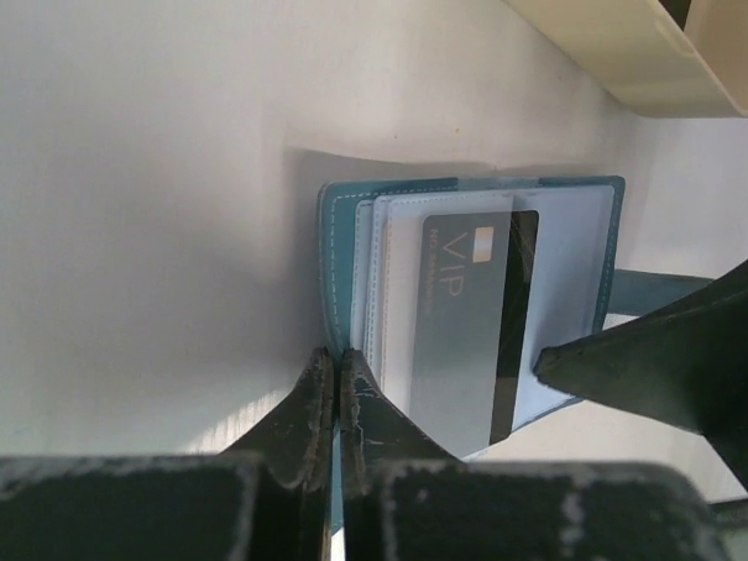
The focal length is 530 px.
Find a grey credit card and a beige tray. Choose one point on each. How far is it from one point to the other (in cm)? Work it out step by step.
Grey credit card: pixel (477, 246), depth ~ 17.0 cm
Beige tray: pixel (702, 71), depth ~ 16.3 cm
Gap in the image plane ~ 8.7 cm
Depth gap = 17.0 - 16.3 = 0.7 cm
Straight-line distance = sqrt(gap in the image plane**2 + depth gap**2) = sqrt(8.7**2 + 0.7**2) = 8.7 cm
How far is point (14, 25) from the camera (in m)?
0.094
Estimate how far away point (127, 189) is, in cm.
11.2
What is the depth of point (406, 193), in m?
0.148
